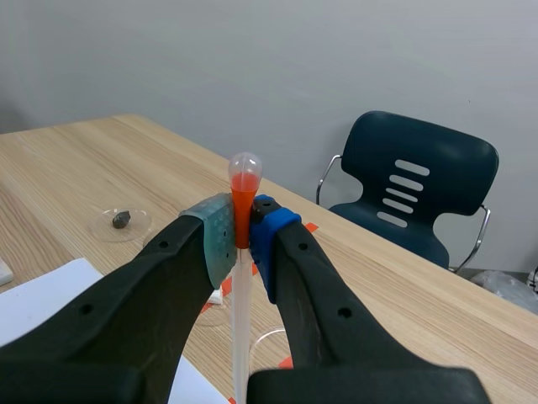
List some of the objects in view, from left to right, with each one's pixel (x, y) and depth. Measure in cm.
- white paper sheet: [27, 305]; 37.1 cm
- clear petri dish: [113, 225]; 51.4 cm
- clear petri dish: [214, 315]; 39.9 cm
- clear petri dish: [271, 350]; 36.9 cm
- dark blue chair: [411, 172]; 106.0 cm
- clear plastic bag: [505, 286]; 146.9 cm

